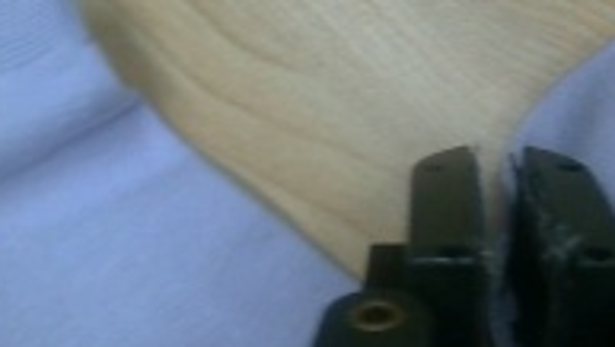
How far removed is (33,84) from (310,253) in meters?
0.049

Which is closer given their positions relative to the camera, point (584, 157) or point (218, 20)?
point (584, 157)

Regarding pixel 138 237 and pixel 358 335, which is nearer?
pixel 358 335

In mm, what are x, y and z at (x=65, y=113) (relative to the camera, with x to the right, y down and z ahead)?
(-36, -9, 113)

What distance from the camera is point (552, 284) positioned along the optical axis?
0.233 ft

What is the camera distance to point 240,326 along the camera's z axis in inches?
4.22

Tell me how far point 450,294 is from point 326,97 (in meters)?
0.057

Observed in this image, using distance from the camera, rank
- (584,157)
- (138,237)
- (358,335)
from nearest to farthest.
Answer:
(358,335) → (584,157) → (138,237)

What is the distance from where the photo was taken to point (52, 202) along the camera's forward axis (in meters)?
0.118

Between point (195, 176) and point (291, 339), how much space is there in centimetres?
3.0

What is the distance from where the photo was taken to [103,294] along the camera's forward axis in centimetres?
11.2

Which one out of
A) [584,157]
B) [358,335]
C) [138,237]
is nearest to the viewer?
[358,335]

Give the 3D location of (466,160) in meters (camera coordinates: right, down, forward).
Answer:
(0.022, -0.002, 0.092)

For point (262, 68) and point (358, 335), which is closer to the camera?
point (358, 335)

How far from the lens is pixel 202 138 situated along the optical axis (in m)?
0.122

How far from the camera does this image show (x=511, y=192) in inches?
3.59

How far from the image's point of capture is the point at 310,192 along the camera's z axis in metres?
0.117

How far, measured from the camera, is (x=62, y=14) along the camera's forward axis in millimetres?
114

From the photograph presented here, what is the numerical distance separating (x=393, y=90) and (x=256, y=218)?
0.033m

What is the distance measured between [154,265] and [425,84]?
54 mm

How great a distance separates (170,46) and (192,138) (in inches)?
0.73

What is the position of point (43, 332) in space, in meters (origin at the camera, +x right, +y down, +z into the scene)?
(-0.039, 0.024, 0.112)

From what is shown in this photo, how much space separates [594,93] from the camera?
0.095 m
